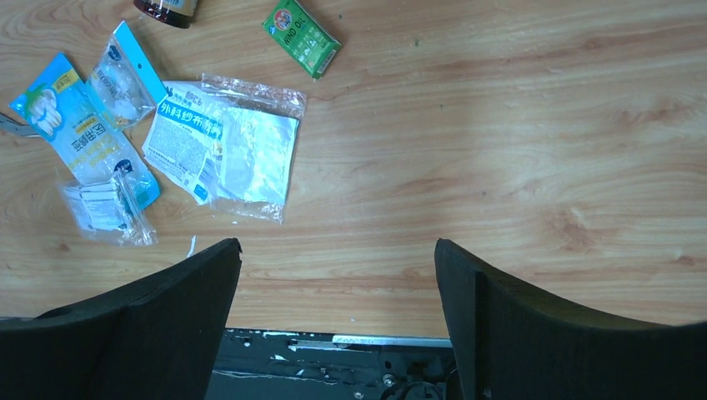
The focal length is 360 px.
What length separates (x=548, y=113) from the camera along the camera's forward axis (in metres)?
0.273

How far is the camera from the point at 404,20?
279mm

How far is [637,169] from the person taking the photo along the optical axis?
269 mm

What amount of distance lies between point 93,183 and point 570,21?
47.3 centimetres

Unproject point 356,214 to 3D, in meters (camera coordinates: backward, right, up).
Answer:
(-0.343, 0.006, -0.016)

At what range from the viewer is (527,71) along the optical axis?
26.8cm

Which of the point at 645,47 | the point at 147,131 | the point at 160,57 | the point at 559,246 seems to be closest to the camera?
the point at 645,47

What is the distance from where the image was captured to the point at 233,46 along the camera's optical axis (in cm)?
32.4

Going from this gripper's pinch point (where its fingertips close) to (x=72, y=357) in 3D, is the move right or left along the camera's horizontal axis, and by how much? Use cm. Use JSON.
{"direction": "left", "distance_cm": 4.1}

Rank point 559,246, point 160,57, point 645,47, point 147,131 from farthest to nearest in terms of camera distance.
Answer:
point 147,131 → point 160,57 → point 559,246 → point 645,47

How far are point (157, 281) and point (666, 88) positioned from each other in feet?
1.077

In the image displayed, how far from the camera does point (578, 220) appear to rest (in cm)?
29.2

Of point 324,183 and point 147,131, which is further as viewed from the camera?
point 147,131

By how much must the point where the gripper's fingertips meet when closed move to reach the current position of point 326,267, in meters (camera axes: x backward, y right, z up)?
(-0.223, -0.019, -0.053)

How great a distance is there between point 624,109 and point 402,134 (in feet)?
0.535

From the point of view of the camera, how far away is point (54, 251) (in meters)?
0.481

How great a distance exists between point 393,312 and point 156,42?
355 millimetres

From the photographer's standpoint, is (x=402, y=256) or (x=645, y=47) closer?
(x=645, y=47)

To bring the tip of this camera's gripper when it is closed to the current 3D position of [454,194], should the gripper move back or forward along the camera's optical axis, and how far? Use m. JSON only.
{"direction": "forward", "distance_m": 0.163}

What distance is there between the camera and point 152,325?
0.274 feet

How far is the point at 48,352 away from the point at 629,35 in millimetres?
334

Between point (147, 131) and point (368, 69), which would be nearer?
point (368, 69)

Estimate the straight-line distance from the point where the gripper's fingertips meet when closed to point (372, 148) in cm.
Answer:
18.3

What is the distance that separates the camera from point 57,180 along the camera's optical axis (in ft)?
1.414

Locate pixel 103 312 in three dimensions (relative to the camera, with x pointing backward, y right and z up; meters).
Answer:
(-0.072, -0.050, -0.023)

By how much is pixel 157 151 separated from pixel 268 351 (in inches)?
10.31

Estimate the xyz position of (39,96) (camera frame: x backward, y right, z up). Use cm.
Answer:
(-38.4, -33.6, 11.0)
